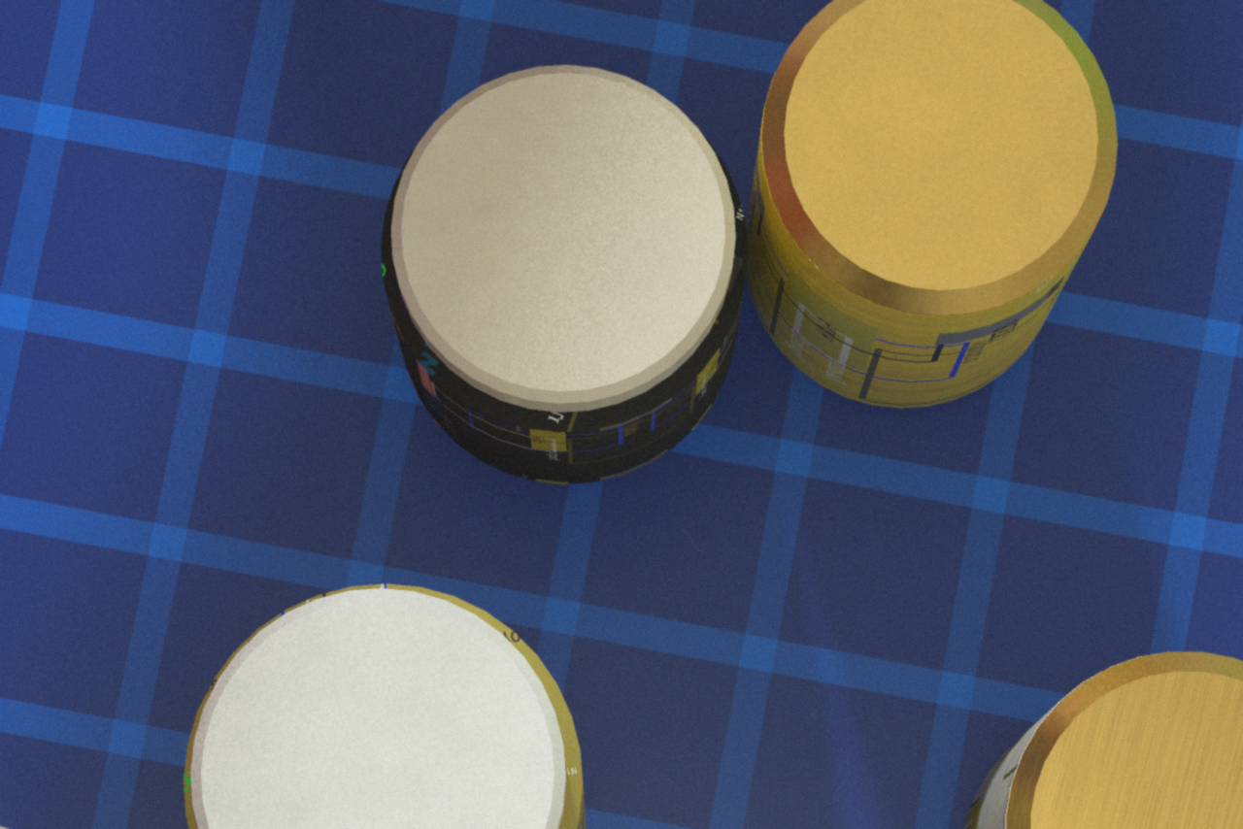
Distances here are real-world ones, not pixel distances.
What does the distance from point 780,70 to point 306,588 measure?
0.173 meters

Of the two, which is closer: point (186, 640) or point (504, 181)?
point (504, 181)

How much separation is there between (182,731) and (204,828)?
154mm

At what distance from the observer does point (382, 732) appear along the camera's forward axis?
819mm

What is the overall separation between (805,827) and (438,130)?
0.176m

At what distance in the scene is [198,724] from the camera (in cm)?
83.8

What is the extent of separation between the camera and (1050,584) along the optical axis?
0.975 meters

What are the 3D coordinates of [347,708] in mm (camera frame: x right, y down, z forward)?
(-48, 51, 820)

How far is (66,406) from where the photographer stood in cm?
98.0

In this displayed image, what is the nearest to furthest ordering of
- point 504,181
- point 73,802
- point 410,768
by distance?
point 410,768, point 504,181, point 73,802

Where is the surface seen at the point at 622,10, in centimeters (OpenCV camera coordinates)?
(0.0, -8.6, 99.3)

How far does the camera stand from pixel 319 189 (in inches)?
38.86

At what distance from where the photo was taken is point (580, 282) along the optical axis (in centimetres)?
88.2

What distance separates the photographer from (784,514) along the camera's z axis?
0.977 metres

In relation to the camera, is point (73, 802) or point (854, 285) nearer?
point (854, 285)

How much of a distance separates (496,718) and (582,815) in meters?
0.059

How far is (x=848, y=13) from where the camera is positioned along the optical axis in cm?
86.8
